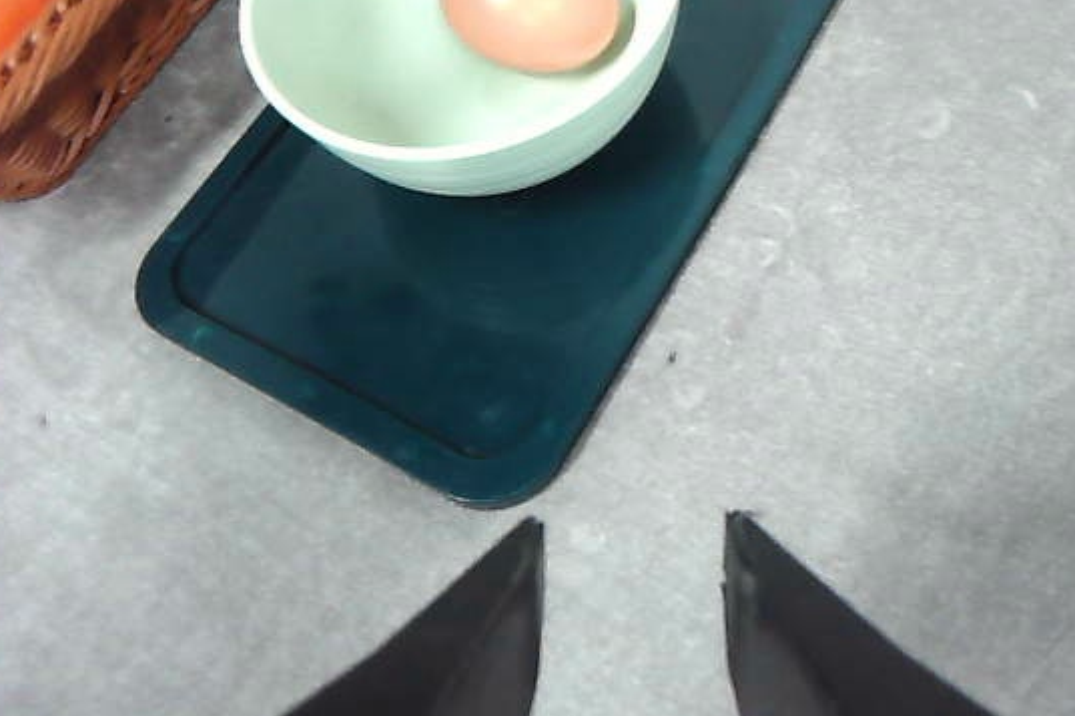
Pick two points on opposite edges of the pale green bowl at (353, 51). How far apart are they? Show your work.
Actual size: about 12.8 cm
Opposite edges: (241, 22), (672, 22)
Size in pixels = 672 - 241 = 431 px
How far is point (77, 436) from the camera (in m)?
0.292
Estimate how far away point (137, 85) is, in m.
0.342
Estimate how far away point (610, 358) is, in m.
0.272
